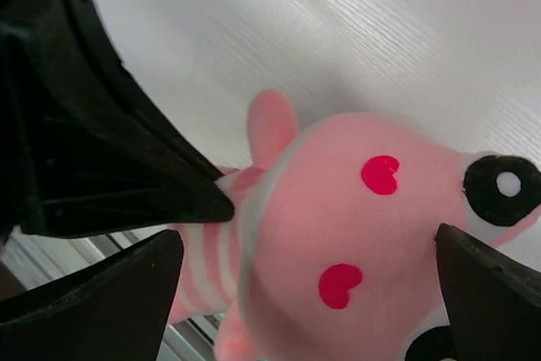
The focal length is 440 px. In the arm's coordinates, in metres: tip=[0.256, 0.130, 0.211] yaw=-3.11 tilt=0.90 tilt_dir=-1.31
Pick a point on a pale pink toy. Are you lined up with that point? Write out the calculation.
Pale pink toy: pixel (319, 272)
Where the gripper would land if lowered straight down: (314, 233)
Error right in the image ≈ 0.002 m
Error up in the image ≈ -0.013 m
Image right, in the arm's axes = (cos(yaw), sin(yaw)) = (cos(-3.11), sin(-3.11)) = (-1.000, -0.032)
Image up, in the arm's axes = (-sin(yaw), cos(yaw)) = (0.032, -1.000)
Move = error right × image right + error up × image up = 0.002 × (-1.000, -0.032) + (-0.013) × (0.032, -1.000) = (-0.002, 0.013) m
Target = tip + move = (0.256, 0.130) + (-0.002, 0.013) = (0.254, 0.143) m
Distance to move = √((-0.002)² + 0.013²) = 0.013 m
Lined up (within 0.02 m)? 0.013 < 0.02, so yes
